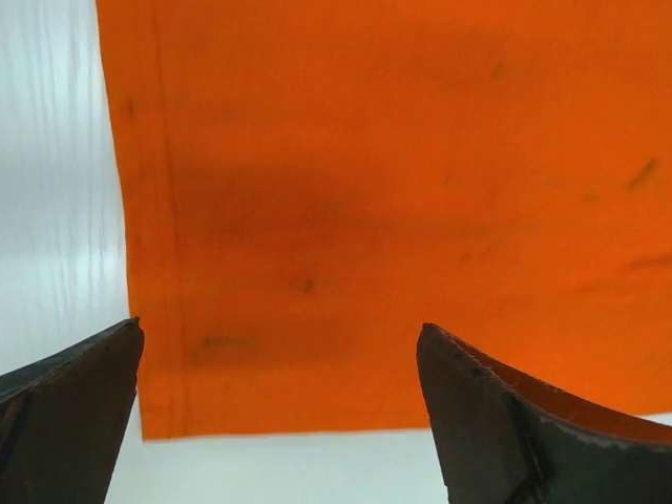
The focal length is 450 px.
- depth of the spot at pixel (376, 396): 23.6 cm
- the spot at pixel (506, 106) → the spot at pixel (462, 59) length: 2.8 cm
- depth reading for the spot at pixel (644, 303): 24.8 cm
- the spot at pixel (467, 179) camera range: 20.2 cm
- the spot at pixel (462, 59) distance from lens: 18.3 cm
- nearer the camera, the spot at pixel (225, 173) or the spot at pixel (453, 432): the spot at pixel (453, 432)
